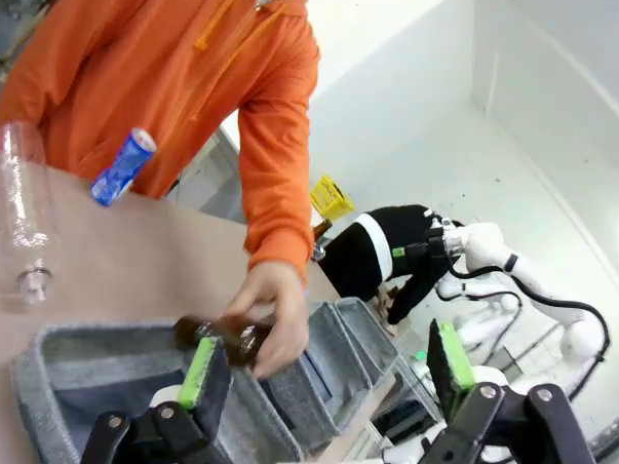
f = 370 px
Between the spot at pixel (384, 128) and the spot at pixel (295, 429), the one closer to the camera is the spot at pixel (295, 429).
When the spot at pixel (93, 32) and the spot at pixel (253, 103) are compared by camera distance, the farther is the spot at pixel (253, 103).
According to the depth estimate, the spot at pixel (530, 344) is 296.5 cm from the camera.
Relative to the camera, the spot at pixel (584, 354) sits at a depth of 73.7 cm.
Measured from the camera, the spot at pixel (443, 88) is 296.2 cm away.
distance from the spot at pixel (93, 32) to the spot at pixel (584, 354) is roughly 123.1 cm
